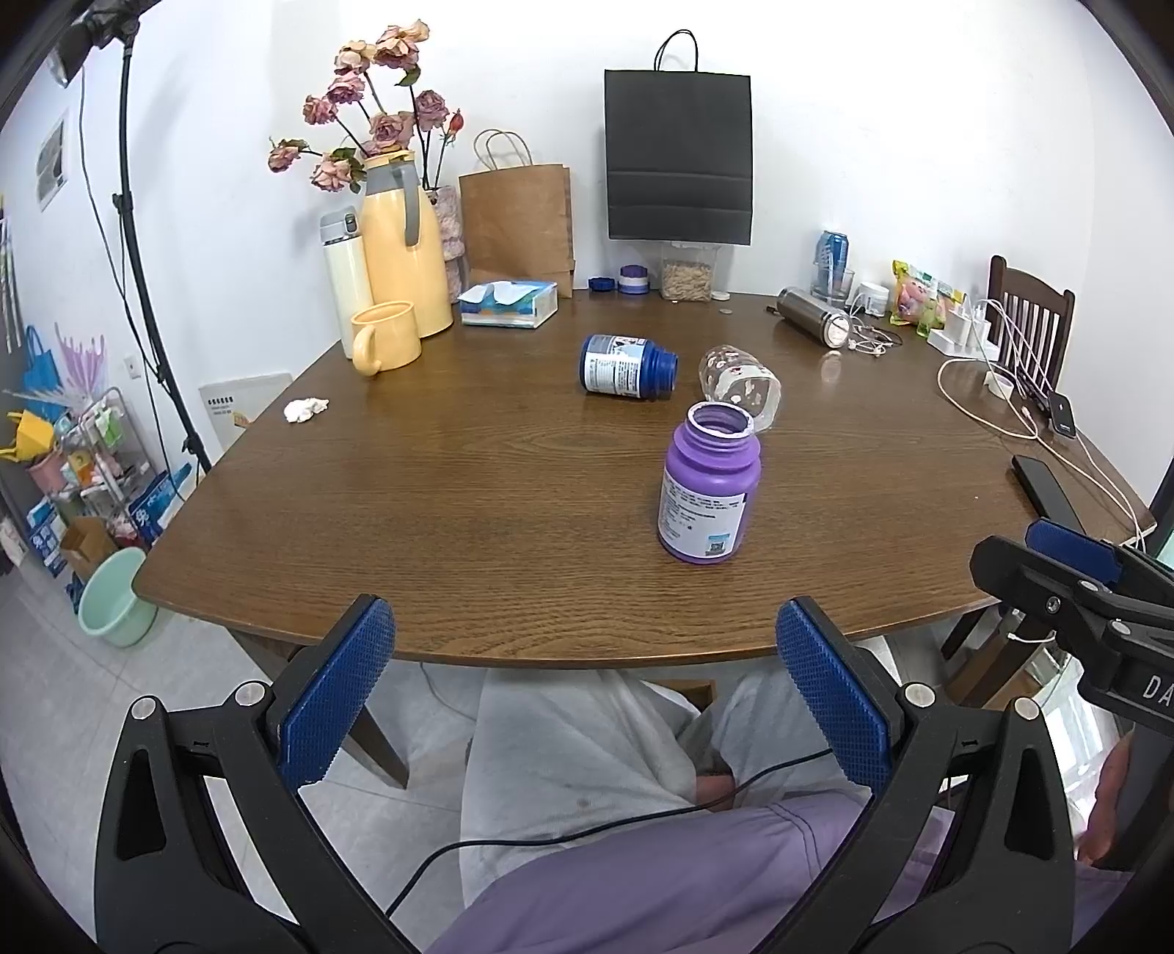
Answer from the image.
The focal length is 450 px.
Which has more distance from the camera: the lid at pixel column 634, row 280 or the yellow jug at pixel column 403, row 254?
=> lid
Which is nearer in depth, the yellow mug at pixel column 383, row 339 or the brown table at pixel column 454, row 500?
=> brown table
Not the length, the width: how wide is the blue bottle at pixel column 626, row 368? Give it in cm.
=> 6.5
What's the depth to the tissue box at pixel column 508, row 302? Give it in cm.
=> 62.8
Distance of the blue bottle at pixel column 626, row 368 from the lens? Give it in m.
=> 0.448
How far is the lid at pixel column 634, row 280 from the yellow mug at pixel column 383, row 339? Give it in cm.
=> 49.7
